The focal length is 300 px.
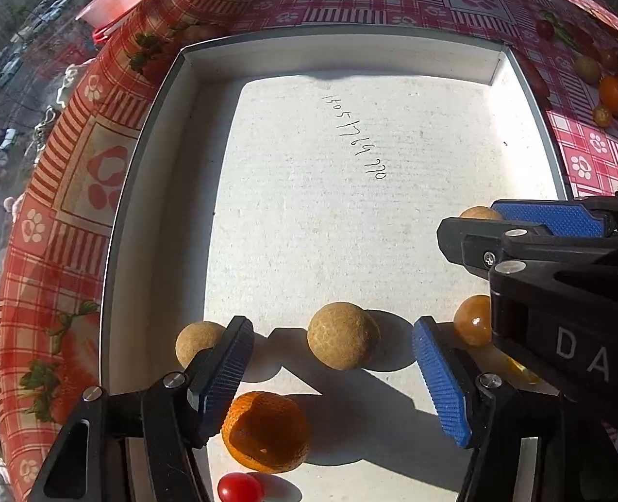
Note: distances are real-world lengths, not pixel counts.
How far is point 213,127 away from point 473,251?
0.512 ft

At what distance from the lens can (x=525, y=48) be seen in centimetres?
16.2

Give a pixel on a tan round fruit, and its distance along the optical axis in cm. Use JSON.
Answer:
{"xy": [341, 335], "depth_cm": 10.7}

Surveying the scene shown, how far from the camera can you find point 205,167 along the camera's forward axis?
0.523 ft

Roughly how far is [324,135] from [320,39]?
6.3 cm

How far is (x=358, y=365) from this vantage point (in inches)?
4.32

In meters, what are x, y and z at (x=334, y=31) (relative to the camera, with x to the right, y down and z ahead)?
(0.012, -0.128, 0.140)

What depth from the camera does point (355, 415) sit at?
0.391ft

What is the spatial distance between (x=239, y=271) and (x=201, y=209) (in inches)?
1.64

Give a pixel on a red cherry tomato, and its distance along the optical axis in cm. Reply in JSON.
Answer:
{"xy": [240, 491], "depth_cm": 10.1}

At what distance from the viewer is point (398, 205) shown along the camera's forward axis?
140mm

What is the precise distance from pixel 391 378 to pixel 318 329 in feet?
0.142

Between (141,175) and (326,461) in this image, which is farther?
(141,175)

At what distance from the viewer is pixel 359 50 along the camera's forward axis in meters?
0.151

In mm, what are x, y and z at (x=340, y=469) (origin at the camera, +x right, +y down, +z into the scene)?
(12, 103, 113)

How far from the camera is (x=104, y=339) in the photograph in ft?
0.370

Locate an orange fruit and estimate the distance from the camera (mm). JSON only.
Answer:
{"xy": [265, 431], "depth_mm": 95}

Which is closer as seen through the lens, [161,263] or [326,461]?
[326,461]

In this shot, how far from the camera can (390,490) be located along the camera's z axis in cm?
10.7

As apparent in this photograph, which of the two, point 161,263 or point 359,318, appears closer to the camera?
point 359,318

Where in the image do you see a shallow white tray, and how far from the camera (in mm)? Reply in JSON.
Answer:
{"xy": [154, 183], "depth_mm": 147}
